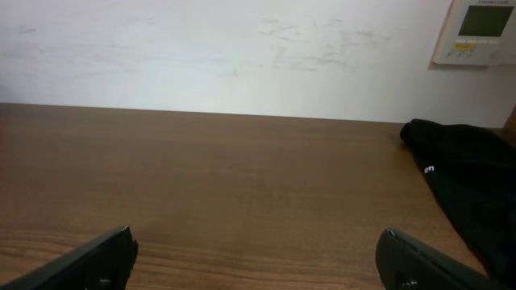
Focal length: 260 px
Along where the gripper points, the separation between its tips and the black fabric at (470, 177) is 26.6cm.
Compared with the fingertips, the black fabric at (470, 177) sits off to the side by 32.3cm to the right.
